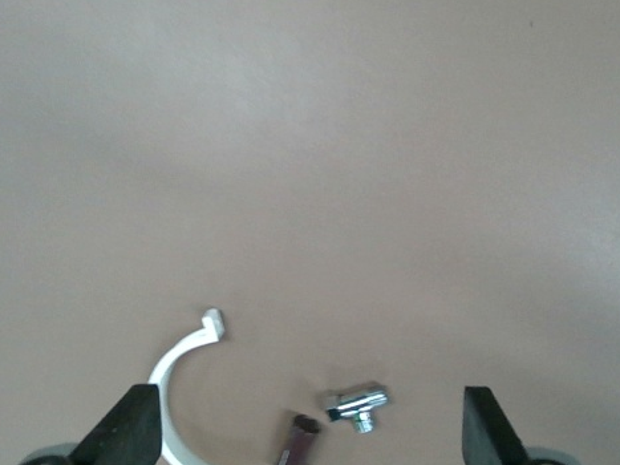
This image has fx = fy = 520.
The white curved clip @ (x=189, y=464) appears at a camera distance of 53.7 centimeters.
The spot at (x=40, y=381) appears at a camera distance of 56.8 centimeters.
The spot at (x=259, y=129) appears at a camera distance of 49.9 centimeters.
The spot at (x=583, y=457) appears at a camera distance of 48.5 centimeters.
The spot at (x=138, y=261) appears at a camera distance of 53.4 centimeters.
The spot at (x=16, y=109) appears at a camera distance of 53.7 centimeters.
